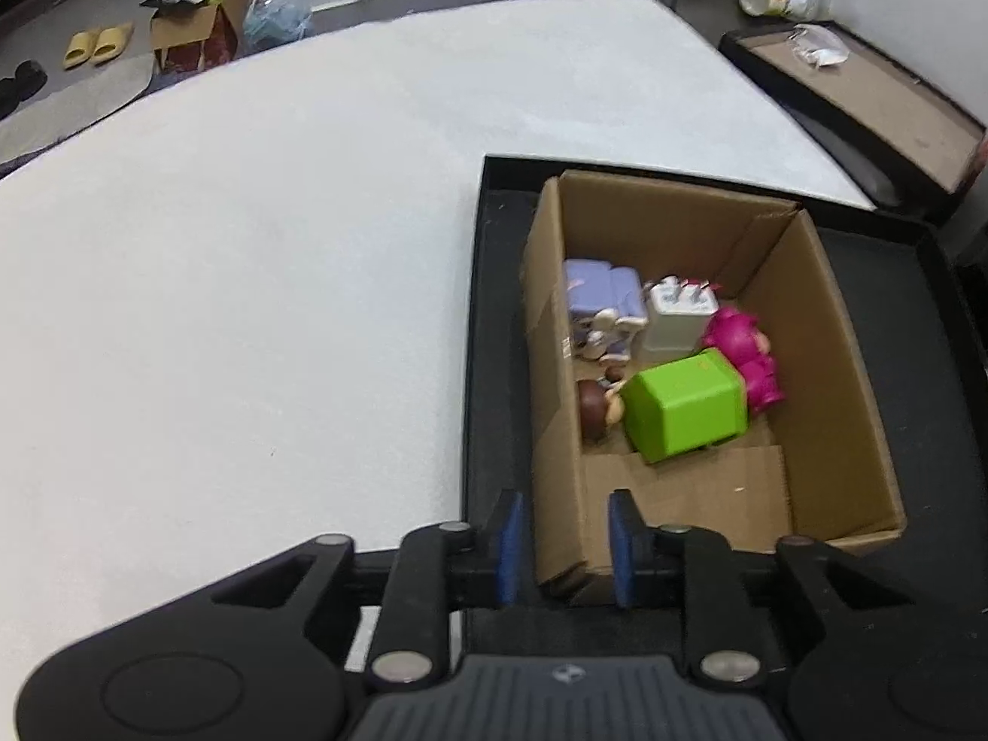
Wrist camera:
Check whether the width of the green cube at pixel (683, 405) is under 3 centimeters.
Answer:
no
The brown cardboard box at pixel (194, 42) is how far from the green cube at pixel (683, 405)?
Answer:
approx 146.6 centimeters
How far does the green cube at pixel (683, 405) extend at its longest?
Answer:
6.7 centimeters, roughly.
